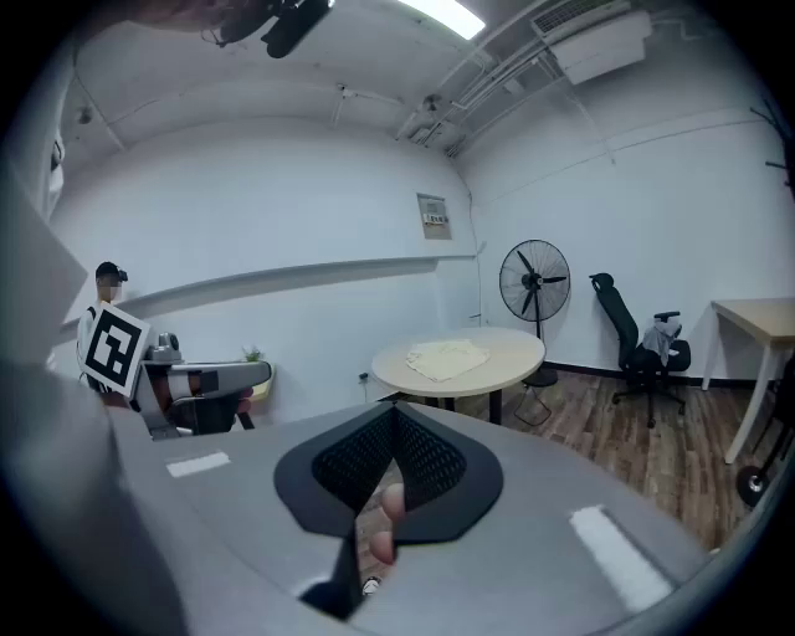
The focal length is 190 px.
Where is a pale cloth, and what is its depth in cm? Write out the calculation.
Location: (440, 360)
Opposite edges: (408, 364), (488, 358)
Span in pixels = sqrt((488 - 408)^2 + (364 - 358)^2) = 80 px
Actual span: about 39.9 cm
Depth = focal length * actual span / span in pixels = 190 * 39.9 / 80 = 94.8 cm
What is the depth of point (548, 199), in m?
1.468
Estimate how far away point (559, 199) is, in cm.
137.3
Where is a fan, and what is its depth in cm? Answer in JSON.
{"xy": [534, 272], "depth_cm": 153.3}
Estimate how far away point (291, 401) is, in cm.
142.4
